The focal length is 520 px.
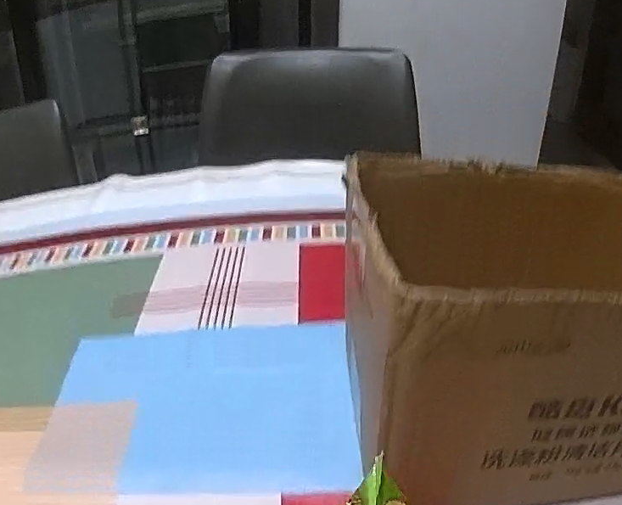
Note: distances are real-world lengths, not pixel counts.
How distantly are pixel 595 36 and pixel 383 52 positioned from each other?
9.545ft

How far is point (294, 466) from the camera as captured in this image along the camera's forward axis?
0.958ft

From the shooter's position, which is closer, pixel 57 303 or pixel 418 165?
pixel 418 165

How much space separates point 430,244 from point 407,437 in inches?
5.80

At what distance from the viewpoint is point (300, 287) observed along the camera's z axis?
45.0 centimetres

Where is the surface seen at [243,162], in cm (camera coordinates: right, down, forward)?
(-12.1, -16.4, 92.3)

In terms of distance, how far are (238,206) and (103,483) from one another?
365 mm

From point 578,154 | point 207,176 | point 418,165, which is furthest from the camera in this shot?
point 578,154

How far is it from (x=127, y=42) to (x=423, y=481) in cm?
151.2

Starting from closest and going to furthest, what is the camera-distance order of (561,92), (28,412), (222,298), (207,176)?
(28,412), (222,298), (207,176), (561,92)

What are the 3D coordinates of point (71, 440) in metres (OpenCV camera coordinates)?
(-0.168, 0.118, 0.315)

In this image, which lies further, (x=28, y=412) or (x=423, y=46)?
(x=423, y=46)

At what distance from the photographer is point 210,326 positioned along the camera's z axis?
411mm

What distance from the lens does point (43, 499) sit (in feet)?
0.901

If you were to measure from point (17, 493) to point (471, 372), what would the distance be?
292 mm

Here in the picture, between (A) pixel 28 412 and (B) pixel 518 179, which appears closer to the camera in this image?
(B) pixel 518 179

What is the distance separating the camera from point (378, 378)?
0.211m

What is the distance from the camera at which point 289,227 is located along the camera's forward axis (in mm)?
545

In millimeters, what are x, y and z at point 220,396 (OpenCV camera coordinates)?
(-63, 96, 344)

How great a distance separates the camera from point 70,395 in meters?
0.352

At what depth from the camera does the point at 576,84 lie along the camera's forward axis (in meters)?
3.187

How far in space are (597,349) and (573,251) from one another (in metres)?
0.159

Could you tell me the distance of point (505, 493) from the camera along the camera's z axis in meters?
0.240
